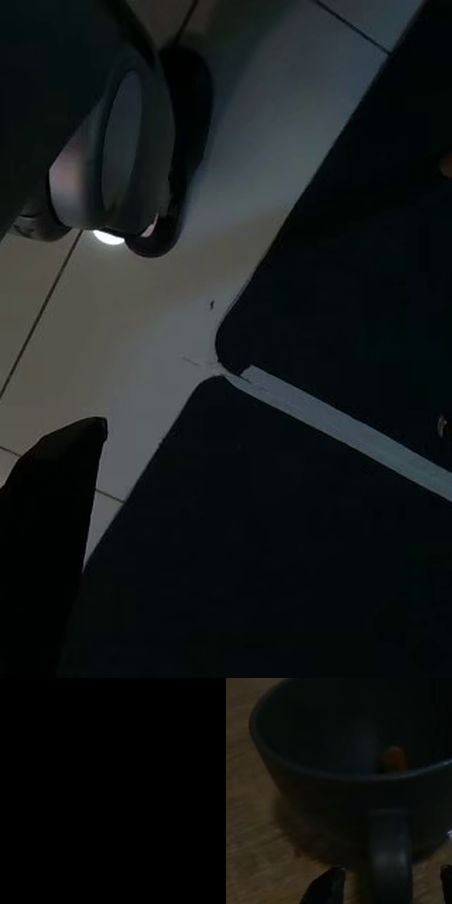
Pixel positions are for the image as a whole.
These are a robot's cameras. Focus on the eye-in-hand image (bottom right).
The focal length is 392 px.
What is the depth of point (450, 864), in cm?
17.1
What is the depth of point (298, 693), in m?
0.167
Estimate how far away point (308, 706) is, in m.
0.171
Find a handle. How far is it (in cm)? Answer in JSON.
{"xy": [389, 864], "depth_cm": 10.6}
